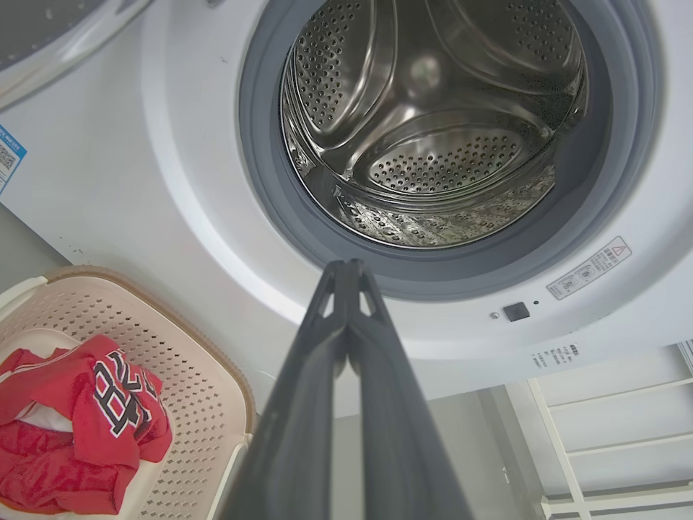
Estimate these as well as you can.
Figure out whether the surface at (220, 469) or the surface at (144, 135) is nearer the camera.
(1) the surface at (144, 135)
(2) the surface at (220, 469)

(1) the surface at (144, 135)

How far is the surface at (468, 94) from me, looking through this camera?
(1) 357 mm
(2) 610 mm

(2) 610 mm

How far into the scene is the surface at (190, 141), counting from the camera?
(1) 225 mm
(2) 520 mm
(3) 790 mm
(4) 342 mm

(4) 342 mm

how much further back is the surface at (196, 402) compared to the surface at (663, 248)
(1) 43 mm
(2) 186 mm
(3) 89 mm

(2) 186 mm

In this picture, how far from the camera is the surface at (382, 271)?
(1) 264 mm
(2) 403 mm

(2) 403 mm

